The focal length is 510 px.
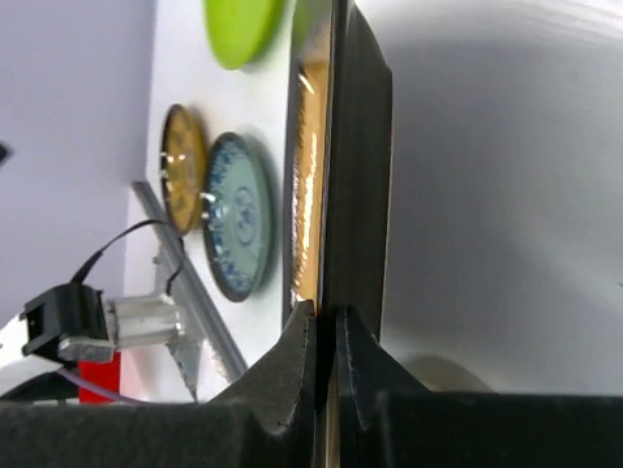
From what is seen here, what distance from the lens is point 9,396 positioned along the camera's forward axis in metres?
0.60

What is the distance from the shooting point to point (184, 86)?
0.61m

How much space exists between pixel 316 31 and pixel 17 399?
0.63 m

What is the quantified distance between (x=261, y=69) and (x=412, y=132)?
19.7cm

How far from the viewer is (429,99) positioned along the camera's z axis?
0.851 feet

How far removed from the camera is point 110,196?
2.769ft

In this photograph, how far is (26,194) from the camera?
0.79 metres

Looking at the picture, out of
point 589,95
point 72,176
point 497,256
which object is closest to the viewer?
point 589,95

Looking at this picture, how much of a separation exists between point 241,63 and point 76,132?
1.480 ft

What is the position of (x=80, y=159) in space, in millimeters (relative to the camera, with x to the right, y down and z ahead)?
(-352, -113, 790)

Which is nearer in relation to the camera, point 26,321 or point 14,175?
point 26,321

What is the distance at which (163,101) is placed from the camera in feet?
2.25

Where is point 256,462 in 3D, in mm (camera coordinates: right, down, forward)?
(-4, 17, 39)

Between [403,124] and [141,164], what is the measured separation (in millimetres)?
646

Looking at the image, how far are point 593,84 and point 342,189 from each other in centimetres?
11.4

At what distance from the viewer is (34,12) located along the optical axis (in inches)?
25.98

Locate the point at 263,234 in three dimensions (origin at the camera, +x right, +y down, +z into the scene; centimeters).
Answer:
(-3.9, 0.0, 42.3)

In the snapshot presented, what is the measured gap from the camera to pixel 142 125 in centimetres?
79.9

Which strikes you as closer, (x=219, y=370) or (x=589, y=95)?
(x=589, y=95)

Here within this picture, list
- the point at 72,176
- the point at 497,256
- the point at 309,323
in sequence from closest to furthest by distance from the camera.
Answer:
the point at 309,323
the point at 497,256
the point at 72,176

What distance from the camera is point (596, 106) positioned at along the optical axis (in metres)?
0.18

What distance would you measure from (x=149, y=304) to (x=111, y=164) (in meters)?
0.29

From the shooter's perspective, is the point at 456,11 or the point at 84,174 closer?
the point at 456,11
